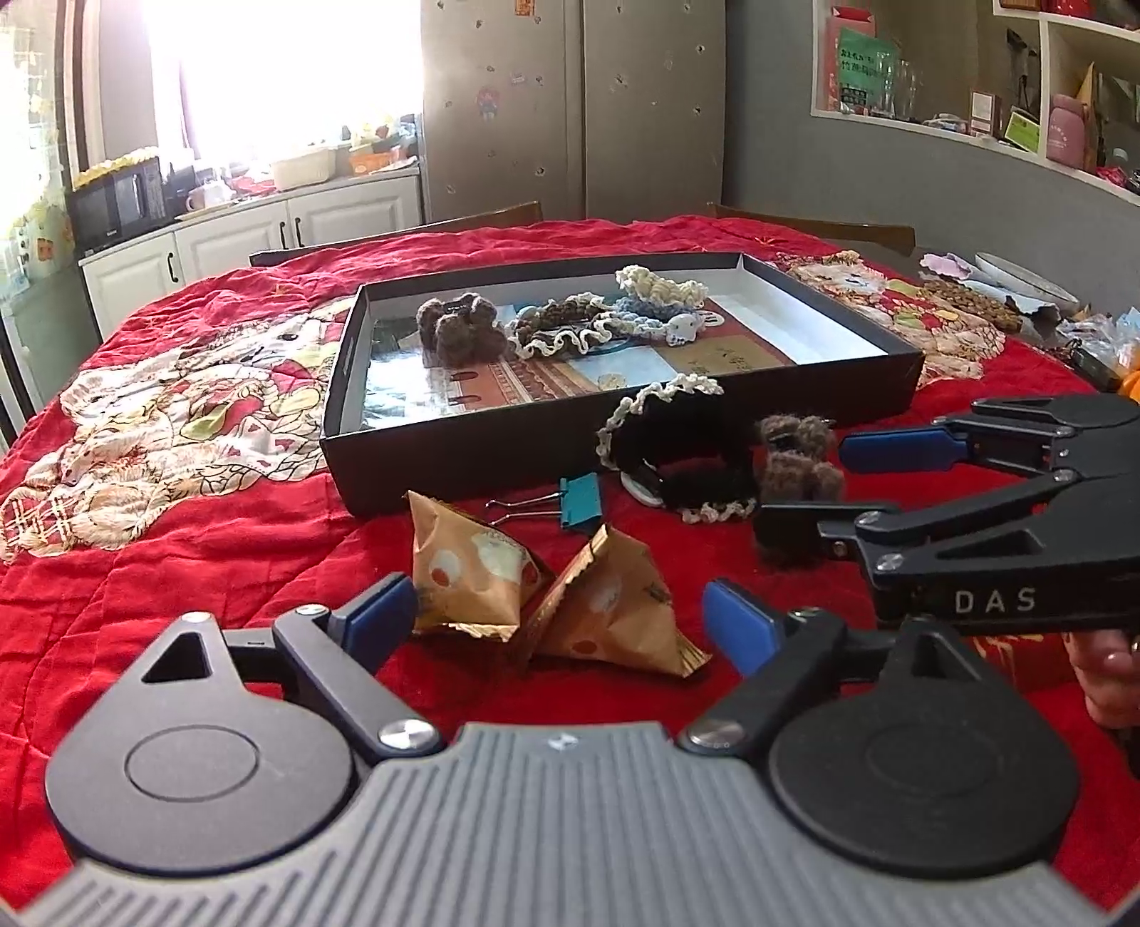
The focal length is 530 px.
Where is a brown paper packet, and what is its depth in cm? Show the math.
Location: (477, 580)
Edges: (433, 629), (484, 524)
Size in pixels = √((484 - 433)² + (629 - 524)²) = 117 px
Physical size ≈ 3.4 cm
Distance = focal length × physical size / size in pixels = 530 × 3.4 / 117 = 15.4 cm
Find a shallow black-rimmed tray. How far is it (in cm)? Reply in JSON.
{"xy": [848, 371], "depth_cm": 24.0}
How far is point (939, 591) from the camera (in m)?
0.09
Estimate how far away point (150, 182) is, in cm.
121.1
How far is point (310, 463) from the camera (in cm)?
24.5
